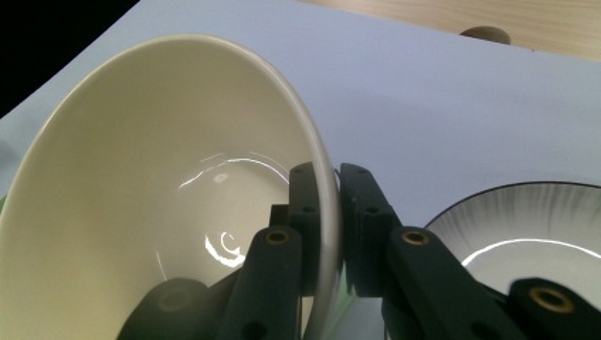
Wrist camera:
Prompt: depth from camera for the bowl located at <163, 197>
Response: About 14.3 cm

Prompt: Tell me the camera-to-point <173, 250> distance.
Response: About 13.9 cm

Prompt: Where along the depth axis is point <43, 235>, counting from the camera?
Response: About 12.4 cm

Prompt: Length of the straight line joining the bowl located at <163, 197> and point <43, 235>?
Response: About 4.7 cm

